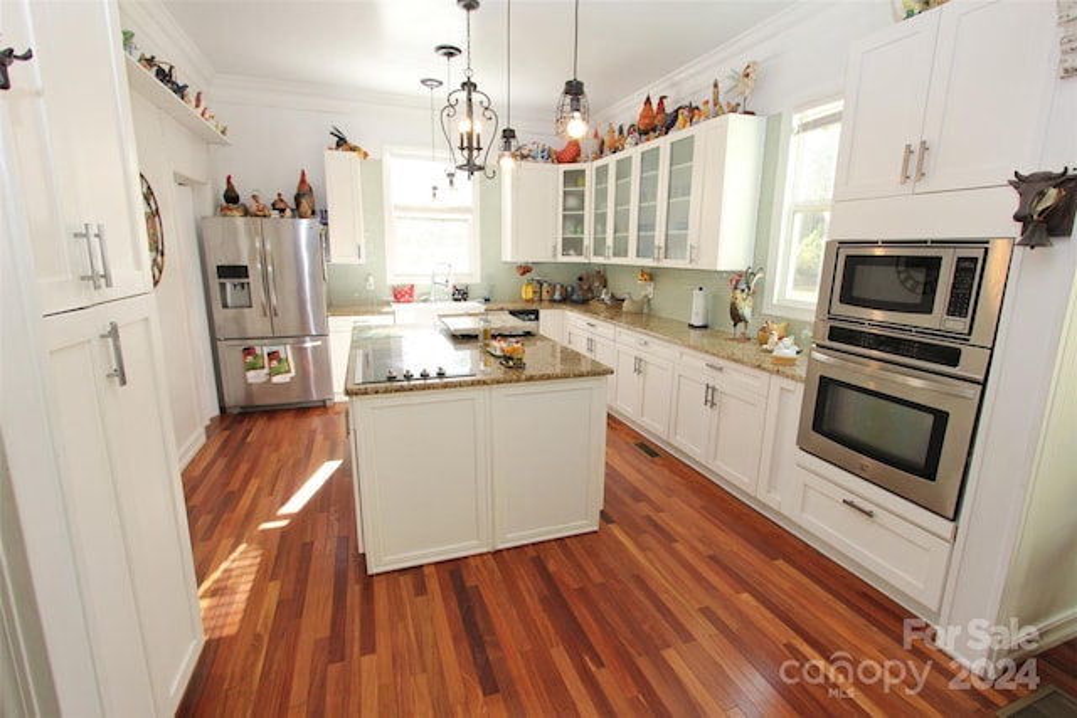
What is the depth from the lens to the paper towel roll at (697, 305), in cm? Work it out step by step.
Edges: (699, 287), (699, 328)
True size across the view ~ 31.9 cm
Size in pixels = 328 - 287 = 41 px
Focal length ~ 490 px
Distance = focal length * true size / size in pixels = 490 * 31.9 / 41 = 381.2 cm
